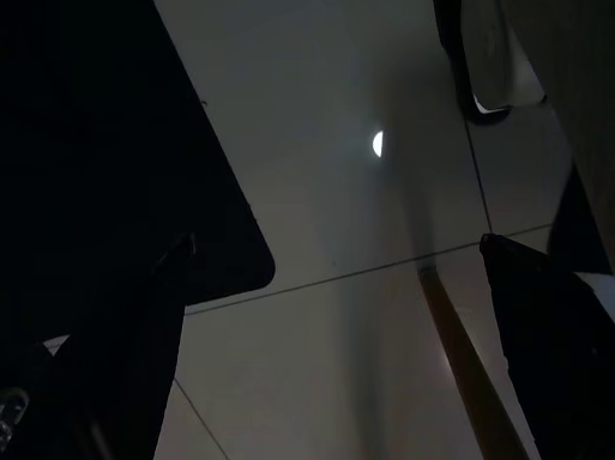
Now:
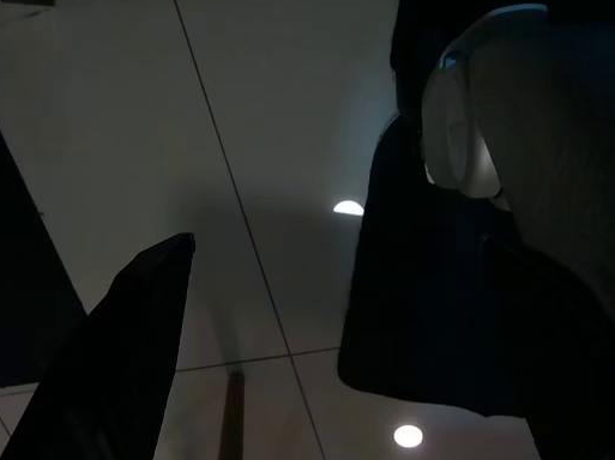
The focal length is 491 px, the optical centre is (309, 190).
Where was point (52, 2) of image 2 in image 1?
out of view
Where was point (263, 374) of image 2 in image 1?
[458, 266]
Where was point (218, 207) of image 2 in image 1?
[422, 70]
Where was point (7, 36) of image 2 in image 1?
out of view
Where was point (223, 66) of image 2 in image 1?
out of view
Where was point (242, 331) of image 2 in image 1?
[439, 218]
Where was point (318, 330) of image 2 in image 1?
[526, 207]
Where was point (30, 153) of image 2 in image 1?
[195, 30]
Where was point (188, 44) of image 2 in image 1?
out of view
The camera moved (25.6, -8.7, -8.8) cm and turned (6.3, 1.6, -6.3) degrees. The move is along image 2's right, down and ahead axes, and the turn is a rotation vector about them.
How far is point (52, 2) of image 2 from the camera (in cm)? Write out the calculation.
Match in image 1: out of view, so can't triangulate
Depth ≈ 59.5 cm
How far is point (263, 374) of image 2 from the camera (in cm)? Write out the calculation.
Match in image 1: (458, 266)
Lens distortion: small
With the camera's turn undone = (458, 266) rotated by (-6.3, -1.6, 6.3) degrees = (434, 337)
Disparity in x = 434 − 263 = 171 px
Pixels from centre = 434 − 309 = 125 px
Depth = (focal length × move right − pixels from centre × move ahead) ÷ disparity = (491 × 25.6 − 125 × (-8.8)) ÷ 171 = (12569.6 − (-1100)) ÷ 171 = 13669.6 ÷ 171 = 79.9 cm
